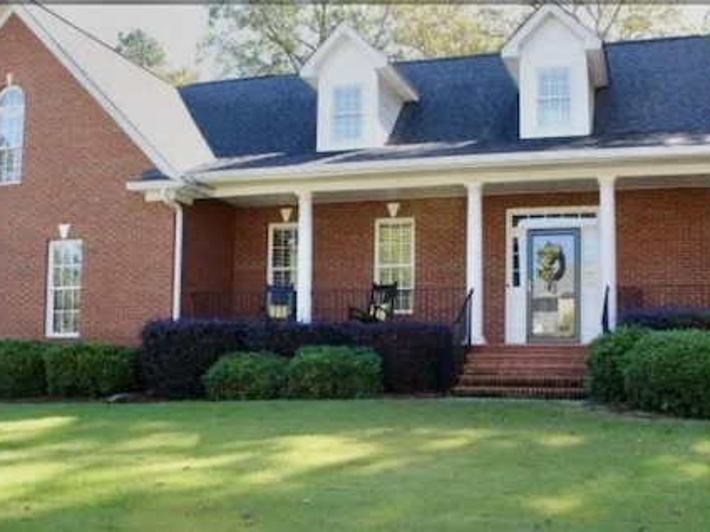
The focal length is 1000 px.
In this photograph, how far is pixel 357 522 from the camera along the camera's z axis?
6613 mm

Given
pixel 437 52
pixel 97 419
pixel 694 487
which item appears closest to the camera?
pixel 694 487

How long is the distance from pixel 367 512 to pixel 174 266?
11084 mm

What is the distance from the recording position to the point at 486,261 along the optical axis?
17481 mm

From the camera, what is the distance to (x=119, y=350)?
1644 cm

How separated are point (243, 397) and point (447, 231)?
522cm

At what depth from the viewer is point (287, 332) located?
616 inches

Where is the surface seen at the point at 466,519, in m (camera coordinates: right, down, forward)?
(0.74, 1.69, 6.64)

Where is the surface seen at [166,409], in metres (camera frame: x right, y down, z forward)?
(-2.51, 1.91, 13.30)

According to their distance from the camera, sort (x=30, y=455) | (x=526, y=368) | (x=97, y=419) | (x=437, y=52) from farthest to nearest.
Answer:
(x=437, y=52) > (x=526, y=368) > (x=97, y=419) > (x=30, y=455)

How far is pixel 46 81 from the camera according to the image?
737 inches

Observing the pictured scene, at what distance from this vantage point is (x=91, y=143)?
1821 centimetres

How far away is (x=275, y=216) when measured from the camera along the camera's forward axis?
19.1 m

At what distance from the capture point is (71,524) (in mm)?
6695

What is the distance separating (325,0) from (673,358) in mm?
21942

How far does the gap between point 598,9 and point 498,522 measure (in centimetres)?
2479

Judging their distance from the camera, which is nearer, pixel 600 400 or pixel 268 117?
pixel 600 400

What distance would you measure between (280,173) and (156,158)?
90.5 inches

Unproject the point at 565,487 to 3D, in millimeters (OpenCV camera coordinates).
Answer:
(1595, 1684, 7568)

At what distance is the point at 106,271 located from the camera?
1790 centimetres

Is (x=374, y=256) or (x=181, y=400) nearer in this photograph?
(x=181, y=400)

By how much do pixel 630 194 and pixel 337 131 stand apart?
5399 mm

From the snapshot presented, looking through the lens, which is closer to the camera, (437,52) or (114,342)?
(114,342)
